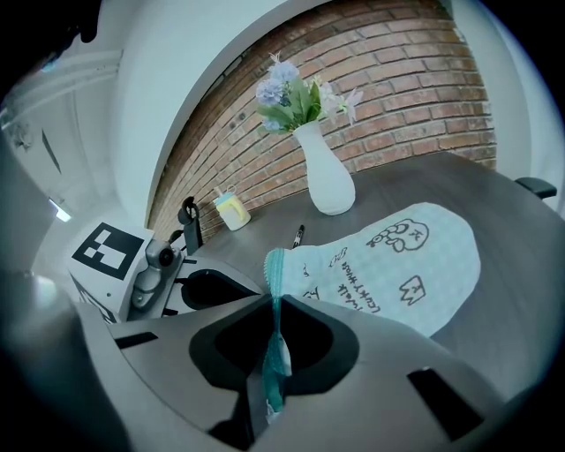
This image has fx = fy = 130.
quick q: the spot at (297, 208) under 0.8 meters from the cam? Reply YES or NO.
YES.
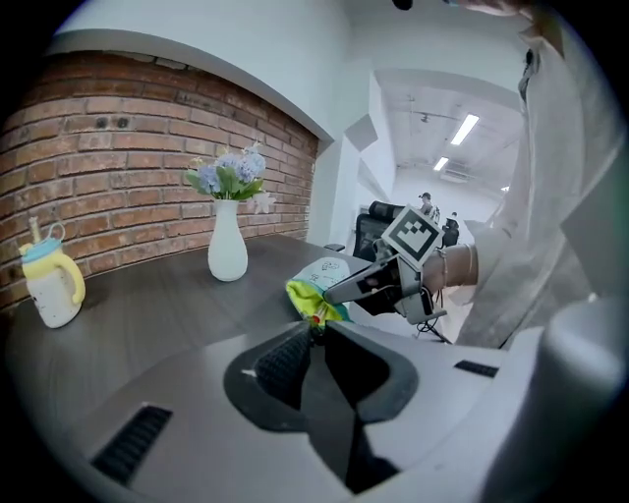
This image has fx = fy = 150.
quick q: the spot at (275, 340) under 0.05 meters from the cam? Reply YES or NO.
NO.
